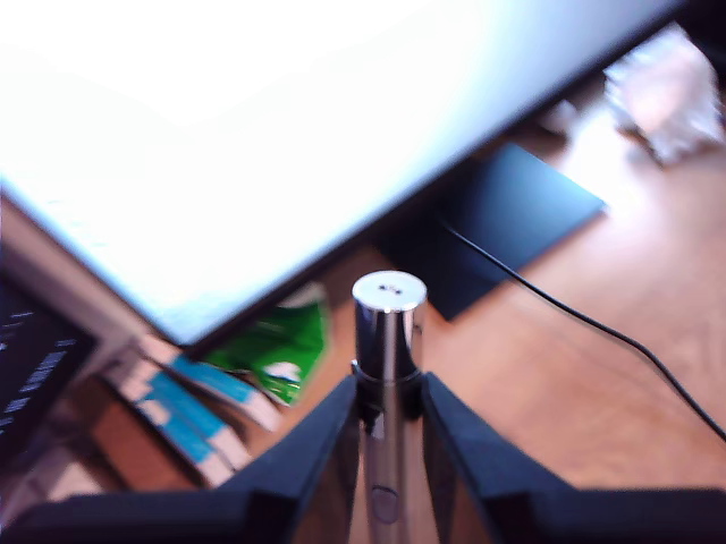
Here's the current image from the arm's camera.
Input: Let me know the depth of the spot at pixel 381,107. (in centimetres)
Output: 32.7 centimetres
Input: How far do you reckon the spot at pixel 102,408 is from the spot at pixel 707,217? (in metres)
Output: 0.583 metres
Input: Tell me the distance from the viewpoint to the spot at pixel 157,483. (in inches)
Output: 15.7 inches
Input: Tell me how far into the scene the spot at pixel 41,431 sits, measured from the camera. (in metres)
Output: 0.461 metres
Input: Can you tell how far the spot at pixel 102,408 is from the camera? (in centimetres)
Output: 45.9 centimetres
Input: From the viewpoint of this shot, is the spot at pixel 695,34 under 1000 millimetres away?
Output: yes
